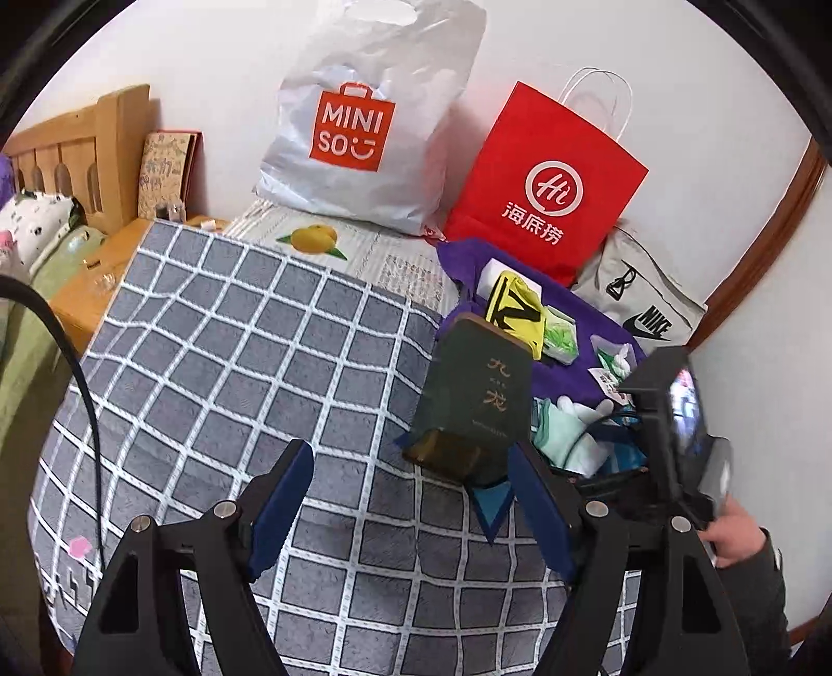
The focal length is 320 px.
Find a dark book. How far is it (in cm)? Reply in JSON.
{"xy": [475, 404], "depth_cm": 21.2}
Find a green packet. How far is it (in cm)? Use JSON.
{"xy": [561, 332], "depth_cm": 35.8}
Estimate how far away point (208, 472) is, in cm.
17.2
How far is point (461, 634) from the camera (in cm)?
16.1
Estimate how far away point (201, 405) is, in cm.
19.5
